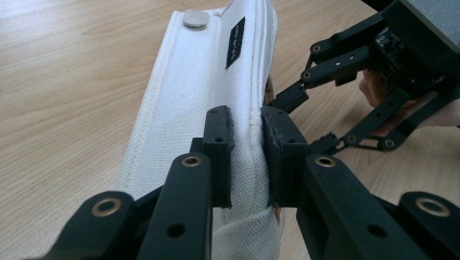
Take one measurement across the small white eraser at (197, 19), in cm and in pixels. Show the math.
Actual size ≈ 2.5 cm
Edges: (183, 17), (207, 21)
Size in pixels = √((207 − 183)² + (21 − 17)²) = 24 px
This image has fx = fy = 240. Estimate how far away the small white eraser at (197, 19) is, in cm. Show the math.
Distance = focal length × actual size / size in pixels = 240 × 2.5 / 24 = 25.0 cm
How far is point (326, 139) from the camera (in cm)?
16.8
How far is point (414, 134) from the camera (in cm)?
28.2
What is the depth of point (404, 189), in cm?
23.2
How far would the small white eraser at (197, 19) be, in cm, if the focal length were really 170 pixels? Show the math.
Distance = focal length × actual size / size in pixels = 170 × 2.5 / 24 = 17.7 cm
